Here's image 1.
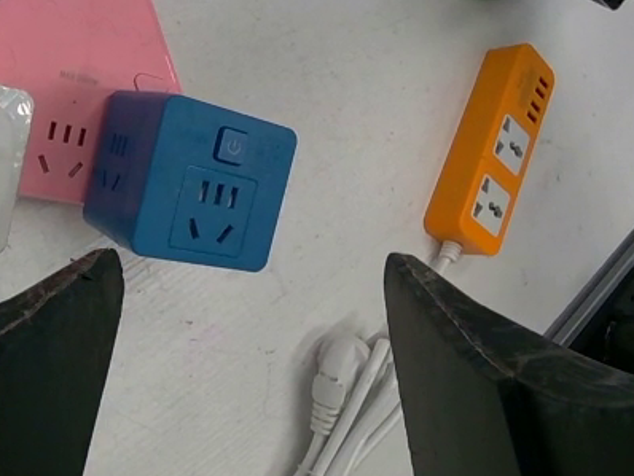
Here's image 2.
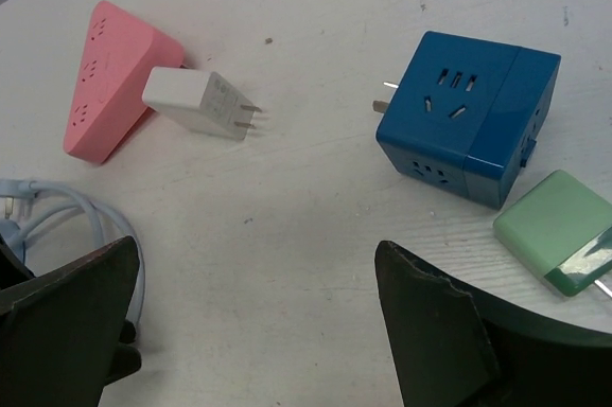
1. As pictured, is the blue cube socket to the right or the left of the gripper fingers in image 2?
right
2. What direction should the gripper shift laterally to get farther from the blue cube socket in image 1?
right
